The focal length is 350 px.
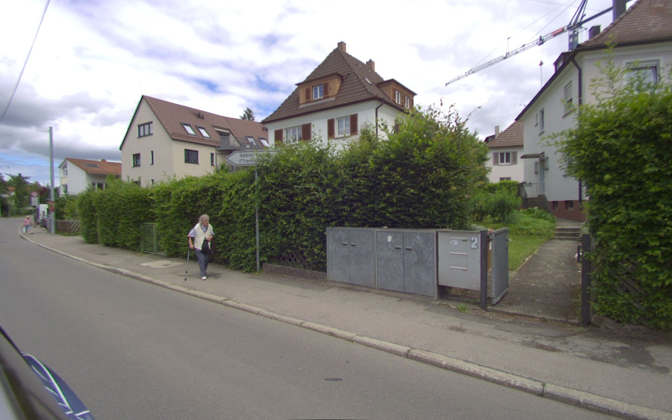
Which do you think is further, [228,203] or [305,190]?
[228,203]

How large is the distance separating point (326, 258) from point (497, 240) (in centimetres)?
347

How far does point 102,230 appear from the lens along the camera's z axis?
668 inches

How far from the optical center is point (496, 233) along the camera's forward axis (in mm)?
5077

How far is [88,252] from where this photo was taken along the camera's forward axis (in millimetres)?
15514

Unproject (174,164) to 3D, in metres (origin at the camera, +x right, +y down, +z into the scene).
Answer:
(-14.71, -4.05, 32.83)

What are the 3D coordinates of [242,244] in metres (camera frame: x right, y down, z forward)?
(-2.23, 0.88, 8.79)

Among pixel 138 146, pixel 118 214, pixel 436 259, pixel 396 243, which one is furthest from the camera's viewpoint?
pixel 138 146

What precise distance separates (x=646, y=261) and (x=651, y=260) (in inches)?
2.7

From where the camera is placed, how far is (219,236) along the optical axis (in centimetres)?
940

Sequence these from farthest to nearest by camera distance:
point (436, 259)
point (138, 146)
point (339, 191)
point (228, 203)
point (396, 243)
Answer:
1. point (138, 146)
2. point (228, 203)
3. point (339, 191)
4. point (396, 243)
5. point (436, 259)

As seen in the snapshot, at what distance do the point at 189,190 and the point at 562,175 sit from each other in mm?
17380

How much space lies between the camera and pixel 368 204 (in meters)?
7.06

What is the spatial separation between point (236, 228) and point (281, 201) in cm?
177

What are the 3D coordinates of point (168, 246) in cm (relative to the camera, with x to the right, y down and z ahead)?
(-553, 125, 1192)

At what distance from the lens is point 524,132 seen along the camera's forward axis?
82.9 ft

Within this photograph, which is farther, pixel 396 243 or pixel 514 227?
pixel 514 227

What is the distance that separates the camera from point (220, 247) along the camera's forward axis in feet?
31.2

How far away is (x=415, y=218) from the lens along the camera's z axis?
641 cm

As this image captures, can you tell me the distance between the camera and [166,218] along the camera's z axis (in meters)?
11.8

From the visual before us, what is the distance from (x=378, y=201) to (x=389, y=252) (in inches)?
46.4

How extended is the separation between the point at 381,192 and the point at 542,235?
9.09 metres

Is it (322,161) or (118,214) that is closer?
(322,161)
